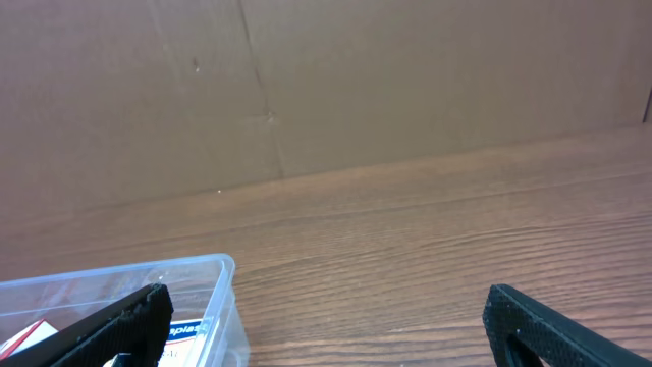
quick q: the spot at pixel (347, 190) under 100 cm from the cam? Return a boolean.
True
Tell me the distance between the spot at pixel (423, 307) and the spot at pixel (428, 72).
40.0 cm.
How far is the spot at pixel (24, 116) from me, looking through this camera?
59.5 cm.
Tell me if the spot at pixel (428, 72) is nearer to the camera than 30 cm. Return a boolean.
False
How far into the scene is the spot at pixel (150, 24), counting from the camera?
53.0 cm.
